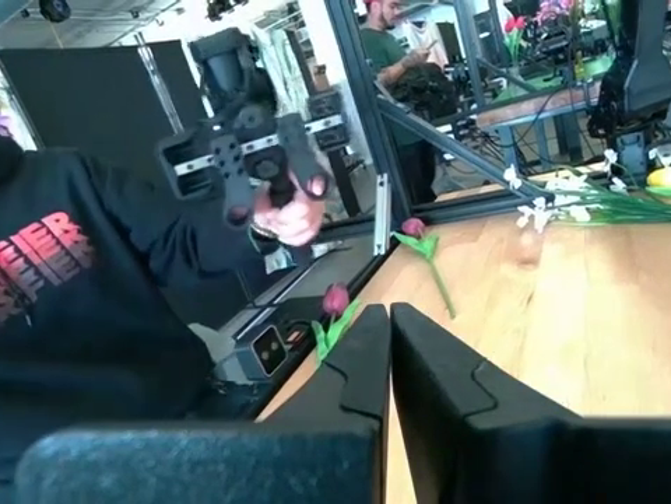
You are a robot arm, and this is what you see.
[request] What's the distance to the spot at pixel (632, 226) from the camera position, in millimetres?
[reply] about 548mm
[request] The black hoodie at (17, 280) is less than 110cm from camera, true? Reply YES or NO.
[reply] YES
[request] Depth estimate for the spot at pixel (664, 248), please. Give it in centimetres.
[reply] about 47.4cm
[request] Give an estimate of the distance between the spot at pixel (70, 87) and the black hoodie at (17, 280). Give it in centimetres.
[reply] about 234.2cm
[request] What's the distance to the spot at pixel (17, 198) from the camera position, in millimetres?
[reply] about 475mm
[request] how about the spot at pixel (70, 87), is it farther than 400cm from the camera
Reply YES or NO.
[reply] NO
